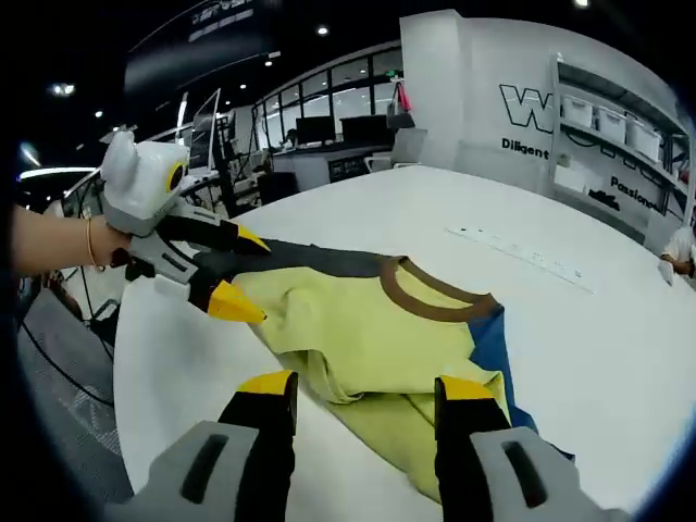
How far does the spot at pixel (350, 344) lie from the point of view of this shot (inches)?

7.5 inches.

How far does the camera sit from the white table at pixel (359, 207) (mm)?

497 millimetres.

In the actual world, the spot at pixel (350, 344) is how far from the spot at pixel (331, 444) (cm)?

8.8 centimetres.

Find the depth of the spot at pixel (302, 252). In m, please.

0.337 metres.

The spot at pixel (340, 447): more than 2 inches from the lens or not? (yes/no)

Yes.

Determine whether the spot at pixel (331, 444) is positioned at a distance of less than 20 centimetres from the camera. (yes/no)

Yes.

